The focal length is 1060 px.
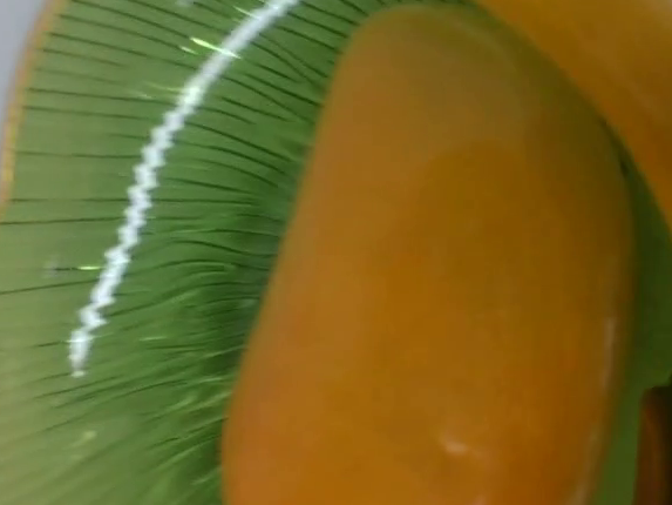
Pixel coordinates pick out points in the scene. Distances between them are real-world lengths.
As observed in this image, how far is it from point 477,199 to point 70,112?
0.105m

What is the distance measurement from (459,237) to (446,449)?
0.032 meters

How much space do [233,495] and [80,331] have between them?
0.245 ft

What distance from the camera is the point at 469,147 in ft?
0.534

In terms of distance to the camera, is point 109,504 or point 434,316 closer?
point 434,316

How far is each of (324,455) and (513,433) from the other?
31mm

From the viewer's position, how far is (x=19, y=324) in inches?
9.45

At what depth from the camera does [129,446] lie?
24.8 centimetres

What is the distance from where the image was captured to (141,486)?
249 mm

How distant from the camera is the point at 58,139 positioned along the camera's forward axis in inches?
9.09

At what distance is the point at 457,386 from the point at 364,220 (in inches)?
1.20

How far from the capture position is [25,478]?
244 millimetres

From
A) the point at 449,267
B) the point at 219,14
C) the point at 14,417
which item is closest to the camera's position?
the point at 449,267

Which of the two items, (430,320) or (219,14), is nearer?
(430,320)

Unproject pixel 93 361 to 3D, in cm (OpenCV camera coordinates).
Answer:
(-5.3, 2.4, 24.4)

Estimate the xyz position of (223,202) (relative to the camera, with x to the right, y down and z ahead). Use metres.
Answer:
(-0.024, -0.011, 0.232)

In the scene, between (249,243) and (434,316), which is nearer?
(434,316)

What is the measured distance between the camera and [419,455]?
0.529 ft

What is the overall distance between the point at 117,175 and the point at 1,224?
2.8cm

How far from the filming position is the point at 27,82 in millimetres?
231

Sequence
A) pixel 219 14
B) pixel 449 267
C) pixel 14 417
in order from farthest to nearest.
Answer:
pixel 14 417 > pixel 219 14 > pixel 449 267

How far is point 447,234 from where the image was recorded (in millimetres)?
162

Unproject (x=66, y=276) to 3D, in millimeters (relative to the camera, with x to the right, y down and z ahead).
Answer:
(-58, 5, 238)
